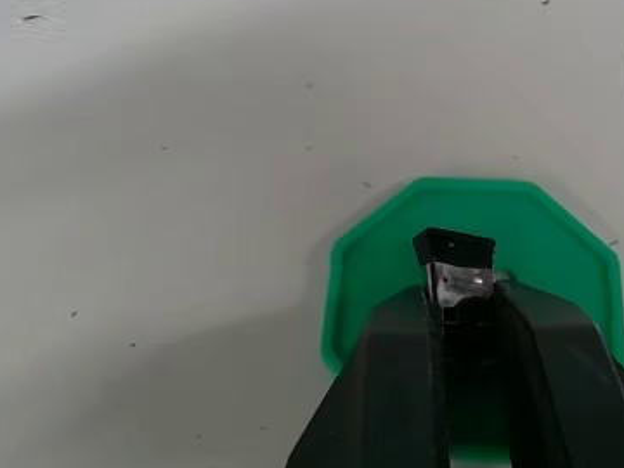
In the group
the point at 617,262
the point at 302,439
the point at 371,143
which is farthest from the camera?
the point at 371,143

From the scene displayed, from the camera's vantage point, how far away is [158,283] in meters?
0.125

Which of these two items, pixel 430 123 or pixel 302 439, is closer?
pixel 302 439

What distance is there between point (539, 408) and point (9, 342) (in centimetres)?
9.5

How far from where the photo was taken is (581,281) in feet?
0.344

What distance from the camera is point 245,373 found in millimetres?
112

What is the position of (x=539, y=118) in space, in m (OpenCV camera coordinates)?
(0.044, -0.022, 0.129)

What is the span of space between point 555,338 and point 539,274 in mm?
36

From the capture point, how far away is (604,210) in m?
0.116

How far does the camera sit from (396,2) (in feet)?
0.499

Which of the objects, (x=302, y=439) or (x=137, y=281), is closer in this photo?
(x=302, y=439)

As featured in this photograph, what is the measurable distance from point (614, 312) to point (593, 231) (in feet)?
0.058

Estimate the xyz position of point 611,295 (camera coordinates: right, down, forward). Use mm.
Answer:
(47, 10, 104)

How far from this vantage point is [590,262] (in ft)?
0.350

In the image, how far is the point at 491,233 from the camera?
0.110 meters

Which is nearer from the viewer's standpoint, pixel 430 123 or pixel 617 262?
pixel 617 262

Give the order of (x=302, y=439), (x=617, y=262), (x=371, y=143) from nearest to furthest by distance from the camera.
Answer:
(x=302, y=439) → (x=617, y=262) → (x=371, y=143)

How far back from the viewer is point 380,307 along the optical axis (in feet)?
0.288

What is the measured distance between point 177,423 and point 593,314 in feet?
0.220

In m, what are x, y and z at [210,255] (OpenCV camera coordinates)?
(-0.018, 0.004, 0.125)

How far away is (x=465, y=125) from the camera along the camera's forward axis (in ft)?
0.427

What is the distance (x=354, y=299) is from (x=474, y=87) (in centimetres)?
5.5

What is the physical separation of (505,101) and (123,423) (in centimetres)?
9.0
